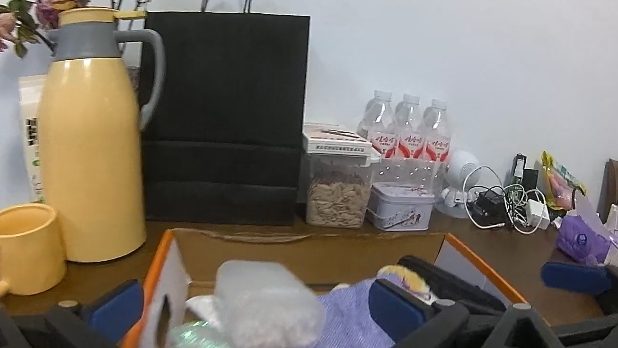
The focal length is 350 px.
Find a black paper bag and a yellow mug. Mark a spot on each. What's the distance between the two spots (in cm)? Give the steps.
Black paper bag: at (225, 115), depth ≈ 51.5 cm
Yellow mug: at (23, 252), depth ≈ 31.2 cm
Gap across the image ≈ 26.9 cm
Depth gap = 51.5 − 31.2 = 20.3 cm
Straight-line distance = √(gap across the image² + depth gap²) = √(26.9² + 20.3²) = 33.7 cm
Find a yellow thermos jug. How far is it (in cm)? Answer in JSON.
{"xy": [88, 163], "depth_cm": 37.5}
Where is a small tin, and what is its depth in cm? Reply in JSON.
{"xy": [401, 210], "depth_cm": 55.3}
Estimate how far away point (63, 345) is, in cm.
7.4
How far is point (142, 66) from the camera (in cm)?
48.8
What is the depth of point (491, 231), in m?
0.579
